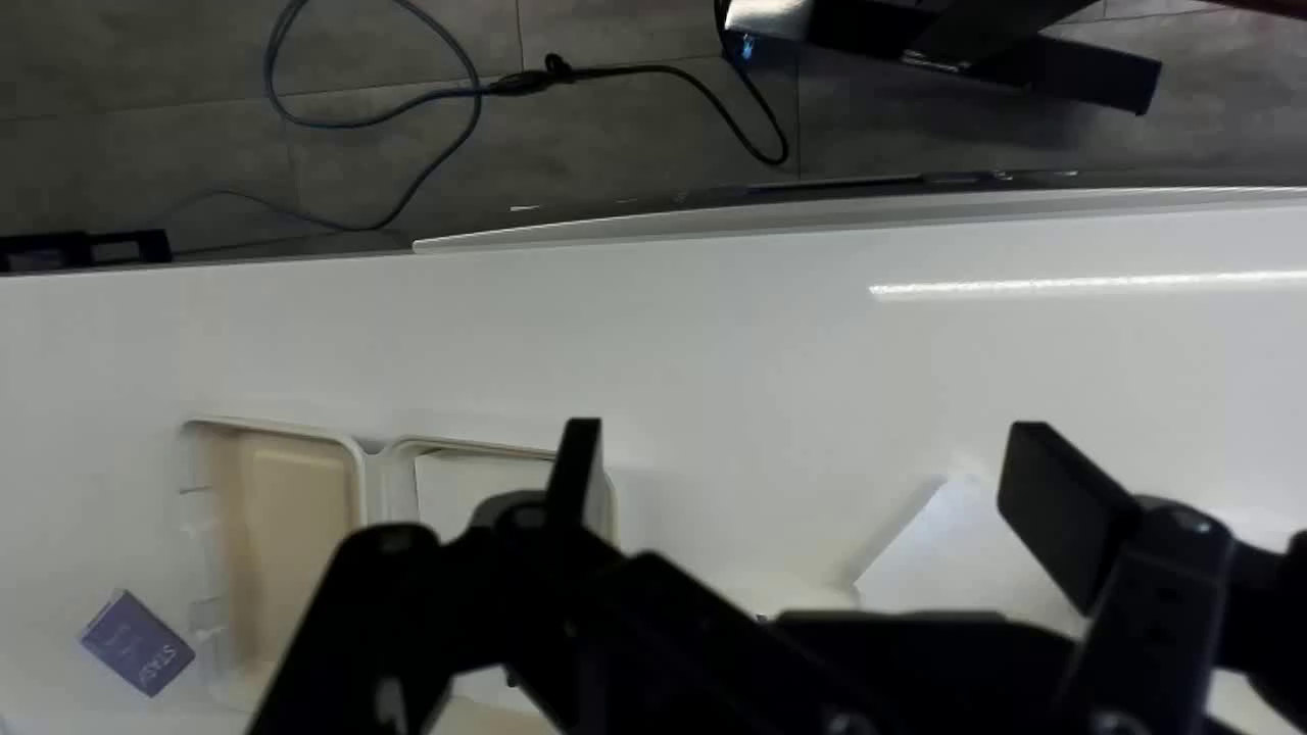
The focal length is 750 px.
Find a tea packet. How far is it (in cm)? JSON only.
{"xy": [138, 643], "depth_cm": 59.3}
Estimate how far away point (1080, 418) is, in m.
0.44
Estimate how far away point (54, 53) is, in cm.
131.0
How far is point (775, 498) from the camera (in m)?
0.48
